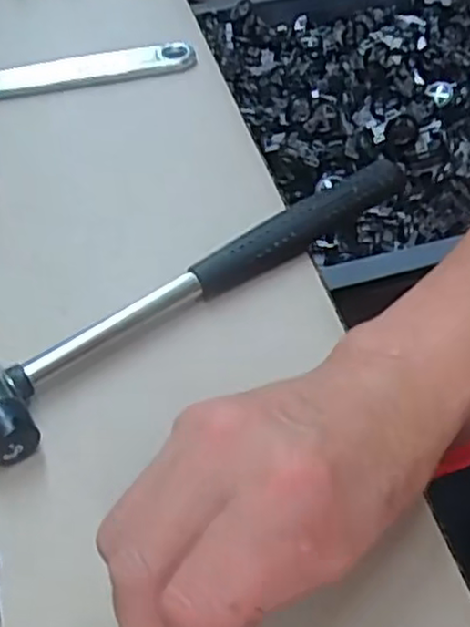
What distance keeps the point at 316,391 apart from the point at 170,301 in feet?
0.401

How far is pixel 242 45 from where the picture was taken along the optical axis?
72.9cm

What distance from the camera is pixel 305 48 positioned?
742 mm

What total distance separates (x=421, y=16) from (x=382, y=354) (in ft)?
2.028

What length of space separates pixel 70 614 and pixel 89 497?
4.8 cm

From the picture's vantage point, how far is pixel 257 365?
32.6 cm

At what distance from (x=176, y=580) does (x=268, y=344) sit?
0.165 meters

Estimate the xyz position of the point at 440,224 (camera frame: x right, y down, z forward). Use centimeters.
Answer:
(16.8, -7.1, 58.8)

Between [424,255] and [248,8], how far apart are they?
36.9cm

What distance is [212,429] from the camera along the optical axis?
0.631 feet

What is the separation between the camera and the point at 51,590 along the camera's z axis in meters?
0.250

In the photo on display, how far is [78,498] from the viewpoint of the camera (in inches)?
10.87

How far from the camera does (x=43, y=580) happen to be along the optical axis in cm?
25.1

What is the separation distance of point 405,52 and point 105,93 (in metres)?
0.394

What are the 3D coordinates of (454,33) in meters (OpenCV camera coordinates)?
(0.227, -0.289, 0.760)

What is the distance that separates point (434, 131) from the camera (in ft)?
2.025

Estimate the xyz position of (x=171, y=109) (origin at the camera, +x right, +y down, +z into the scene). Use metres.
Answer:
(-0.041, -0.128, 0.452)

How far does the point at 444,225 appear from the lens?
589 millimetres
